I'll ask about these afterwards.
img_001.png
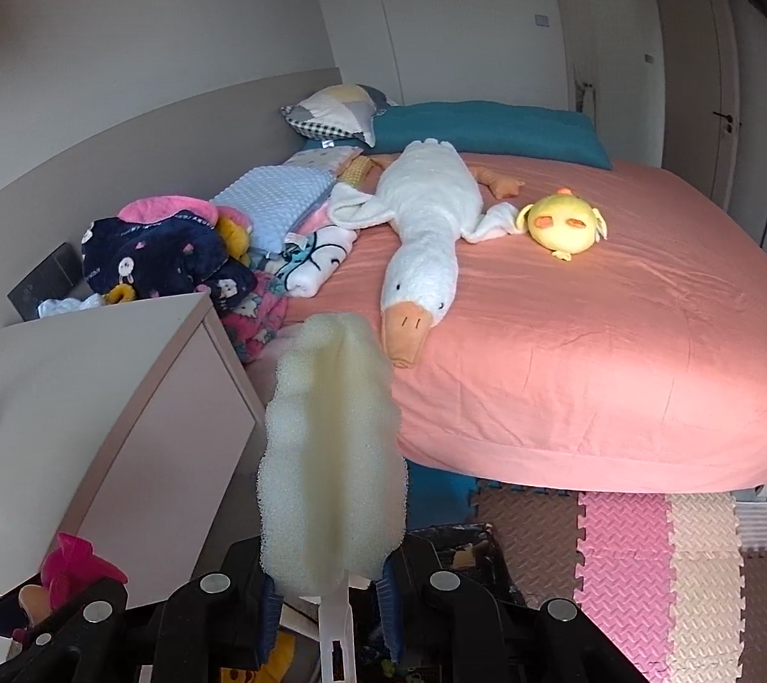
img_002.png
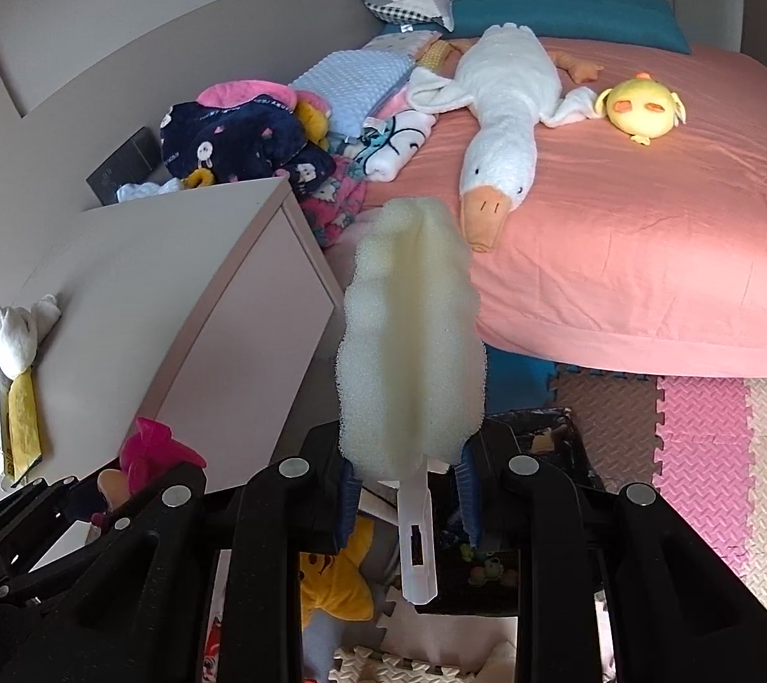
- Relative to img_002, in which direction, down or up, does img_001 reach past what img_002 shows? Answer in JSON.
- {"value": "up"}
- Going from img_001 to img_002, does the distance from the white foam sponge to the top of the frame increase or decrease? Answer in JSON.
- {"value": "decrease"}
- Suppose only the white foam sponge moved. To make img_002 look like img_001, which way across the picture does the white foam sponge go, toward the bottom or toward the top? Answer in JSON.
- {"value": "toward the bottom"}
